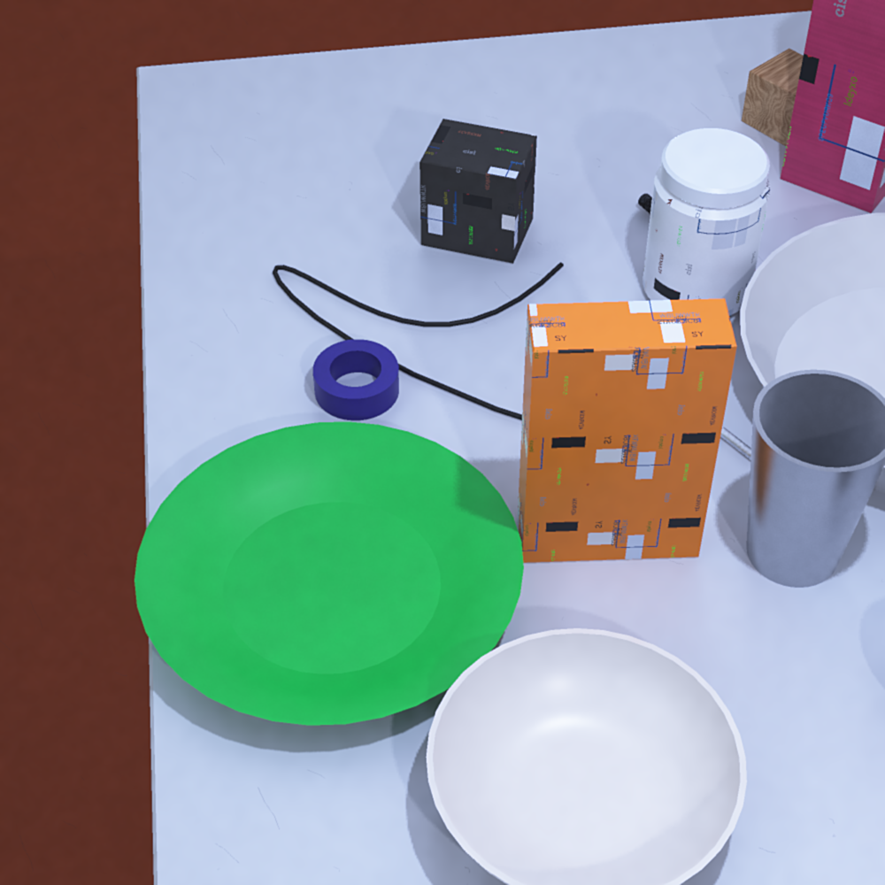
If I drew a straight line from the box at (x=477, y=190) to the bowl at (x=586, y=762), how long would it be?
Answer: roughly 16.0 inches
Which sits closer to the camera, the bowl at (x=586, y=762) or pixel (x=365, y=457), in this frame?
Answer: the bowl at (x=586, y=762)
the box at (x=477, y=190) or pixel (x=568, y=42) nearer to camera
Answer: the box at (x=477, y=190)
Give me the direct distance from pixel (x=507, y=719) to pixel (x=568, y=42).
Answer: roughly 25.4 inches
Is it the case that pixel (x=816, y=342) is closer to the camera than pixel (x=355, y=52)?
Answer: yes
